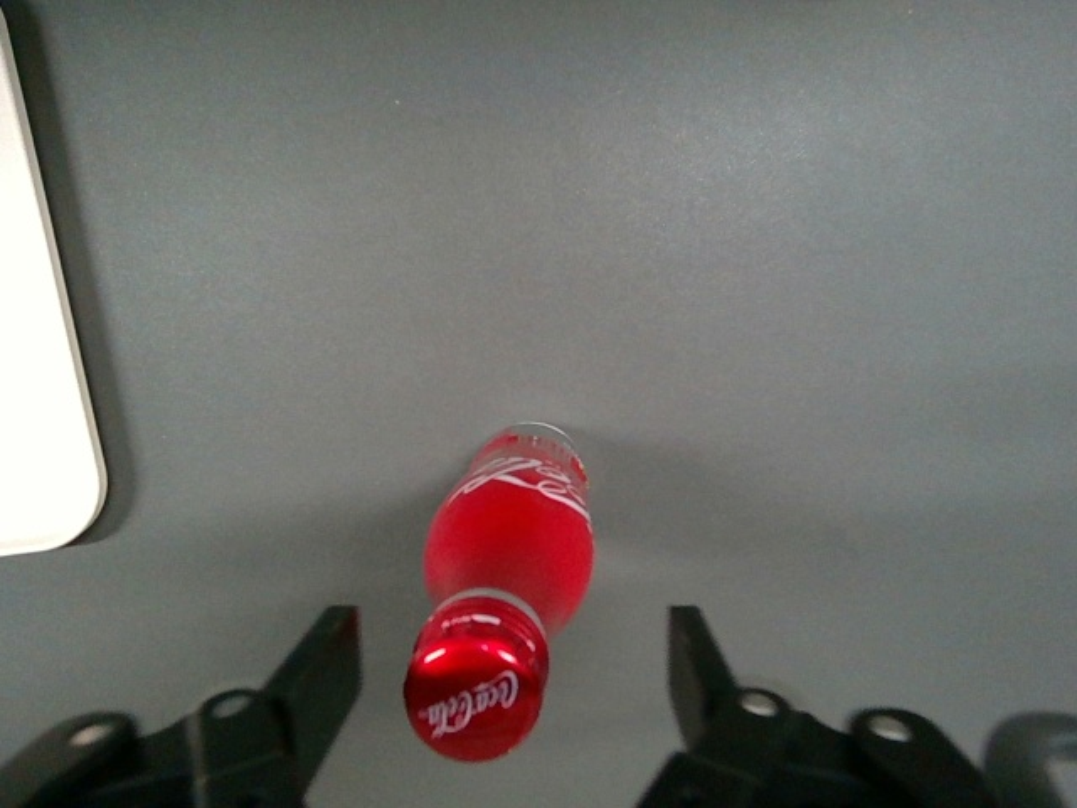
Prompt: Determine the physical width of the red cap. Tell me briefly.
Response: It's about 1.0 inches across.

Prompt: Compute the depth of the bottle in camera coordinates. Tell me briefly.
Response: 6.5 inches from the camera.

